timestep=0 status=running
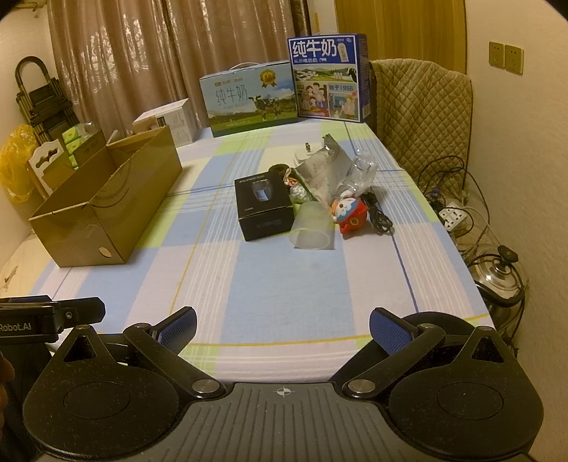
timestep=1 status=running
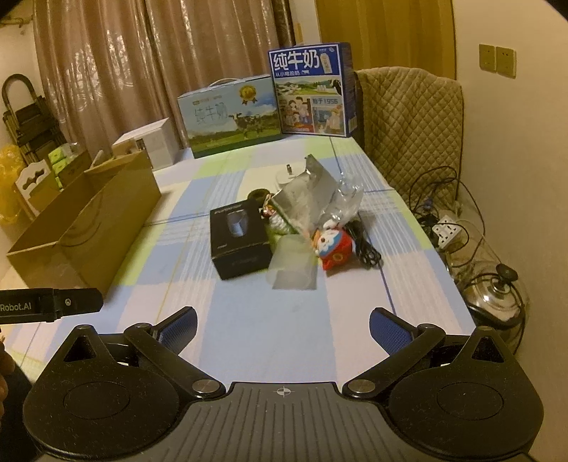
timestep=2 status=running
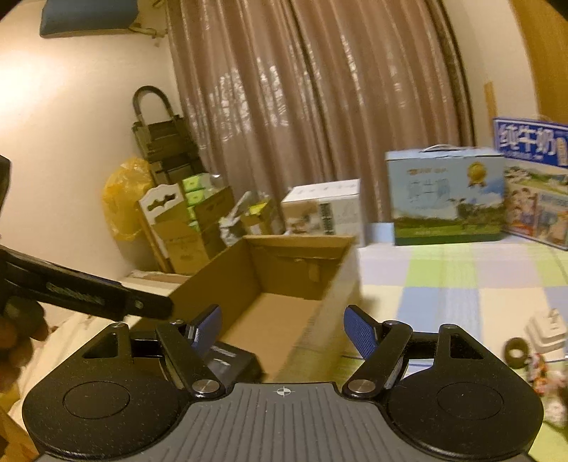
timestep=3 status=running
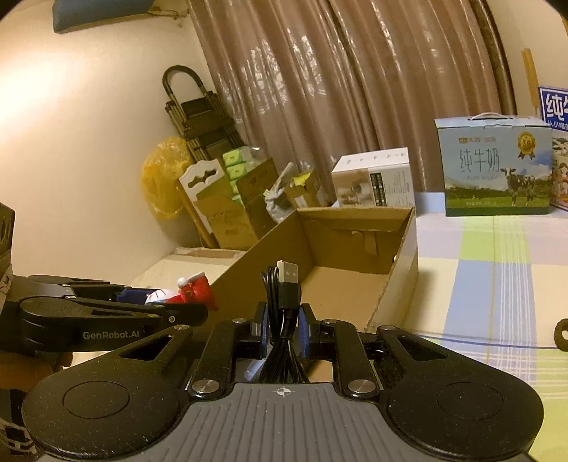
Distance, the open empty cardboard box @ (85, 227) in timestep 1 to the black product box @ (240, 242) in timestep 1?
10.1 inches.
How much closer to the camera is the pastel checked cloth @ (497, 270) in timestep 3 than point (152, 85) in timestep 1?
38.8 inches.
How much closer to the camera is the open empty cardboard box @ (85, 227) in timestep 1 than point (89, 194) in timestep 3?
34.0 inches.
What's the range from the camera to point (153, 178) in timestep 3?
53.3 inches.
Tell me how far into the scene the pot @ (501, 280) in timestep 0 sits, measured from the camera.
17.1 inches.
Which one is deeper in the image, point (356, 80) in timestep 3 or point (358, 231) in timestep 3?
Point (356, 80) in timestep 3.
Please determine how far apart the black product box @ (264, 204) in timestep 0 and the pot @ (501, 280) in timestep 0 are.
20.7 inches.
